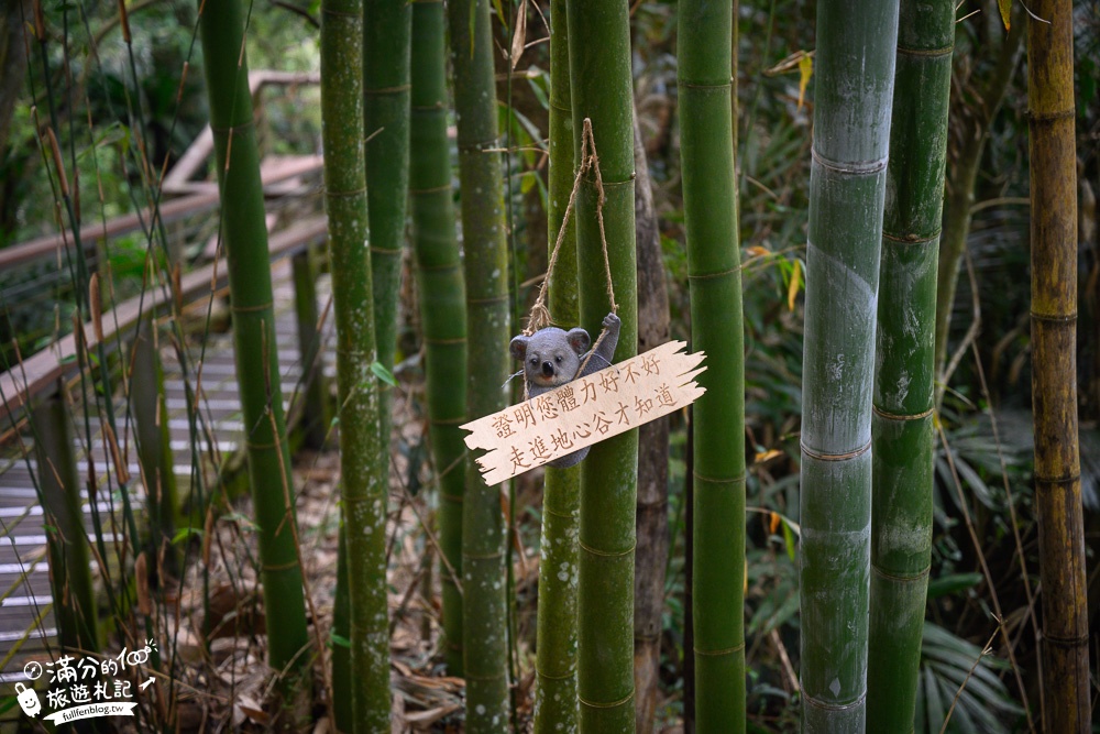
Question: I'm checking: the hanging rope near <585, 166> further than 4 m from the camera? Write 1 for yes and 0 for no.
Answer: 0

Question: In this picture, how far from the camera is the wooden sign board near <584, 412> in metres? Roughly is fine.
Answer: 1.7 m

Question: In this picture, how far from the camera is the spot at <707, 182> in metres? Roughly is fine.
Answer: 1.8 m

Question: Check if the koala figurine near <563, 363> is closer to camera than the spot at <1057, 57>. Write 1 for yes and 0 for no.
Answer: 1

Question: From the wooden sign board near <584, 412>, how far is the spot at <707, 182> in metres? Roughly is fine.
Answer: 0.4 m

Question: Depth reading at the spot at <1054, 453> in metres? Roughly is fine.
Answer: 2.3 m

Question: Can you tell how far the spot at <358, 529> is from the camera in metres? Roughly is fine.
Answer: 2.5 m

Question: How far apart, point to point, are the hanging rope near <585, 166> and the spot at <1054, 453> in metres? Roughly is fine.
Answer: 1.2 m

